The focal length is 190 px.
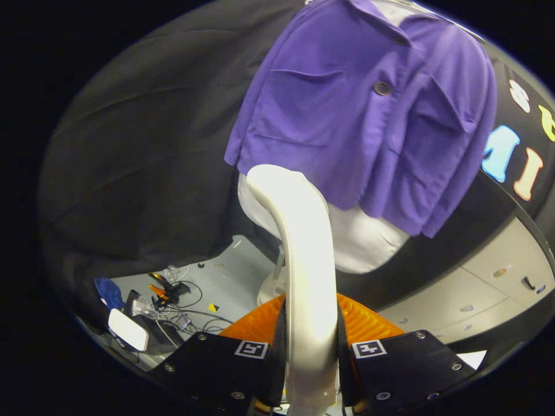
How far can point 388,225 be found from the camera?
0.238m

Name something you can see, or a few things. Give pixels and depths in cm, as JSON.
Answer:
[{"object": "purple short-sleeved button shirt", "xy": [352, 115], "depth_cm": 18.7}, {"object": "garment steamer", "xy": [305, 254], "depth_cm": 11.4}]

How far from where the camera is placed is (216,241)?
1165 mm

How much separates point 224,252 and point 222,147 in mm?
715

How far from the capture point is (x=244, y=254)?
3.765 ft

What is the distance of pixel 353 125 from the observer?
7.44 inches

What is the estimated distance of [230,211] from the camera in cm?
109.6

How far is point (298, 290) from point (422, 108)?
242mm

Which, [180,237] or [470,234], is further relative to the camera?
[180,237]

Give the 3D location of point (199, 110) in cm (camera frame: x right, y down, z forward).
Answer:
(-33.5, -44.3, 62.0)

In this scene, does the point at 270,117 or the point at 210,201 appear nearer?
the point at 270,117

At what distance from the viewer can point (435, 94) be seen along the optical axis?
4.54 inches

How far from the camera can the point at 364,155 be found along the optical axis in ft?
0.579

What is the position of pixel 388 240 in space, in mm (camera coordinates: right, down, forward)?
(165, 56, 245)

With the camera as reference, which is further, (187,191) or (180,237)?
(180,237)

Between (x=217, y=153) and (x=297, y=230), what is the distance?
0.814 metres

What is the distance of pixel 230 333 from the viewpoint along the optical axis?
79mm

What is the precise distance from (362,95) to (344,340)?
264 millimetres
